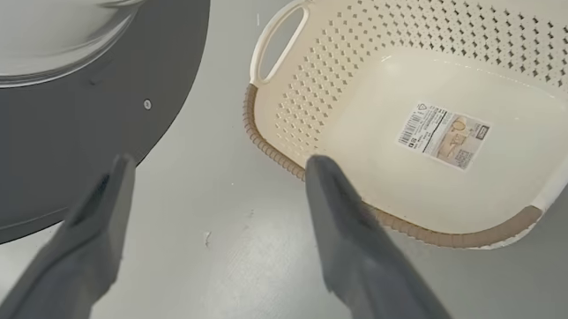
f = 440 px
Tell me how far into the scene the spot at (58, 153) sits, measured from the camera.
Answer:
That's 0.238 meters.
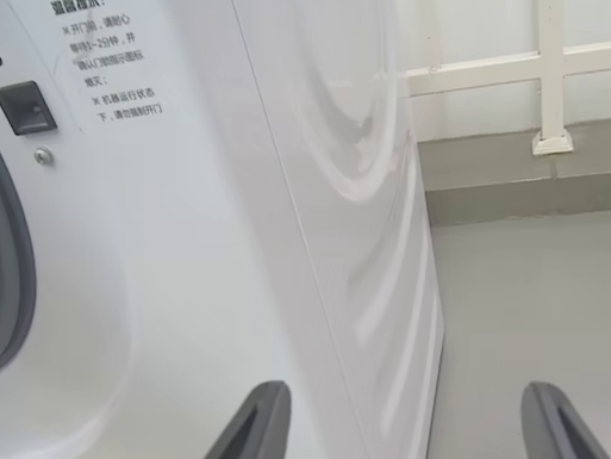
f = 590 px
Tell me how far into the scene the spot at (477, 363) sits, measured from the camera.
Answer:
That's 0.718 meters.
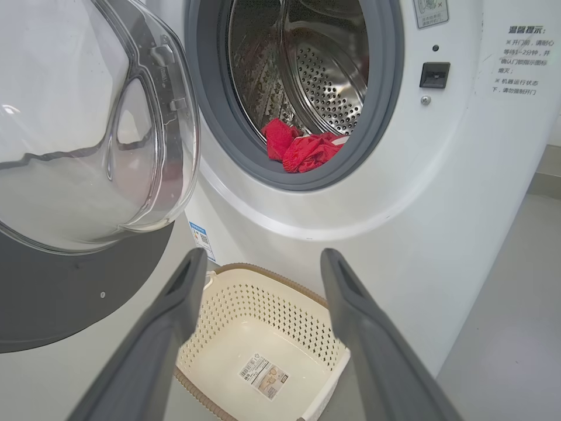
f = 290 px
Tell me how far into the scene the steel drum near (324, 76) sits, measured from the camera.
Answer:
That's 0.698 meters.
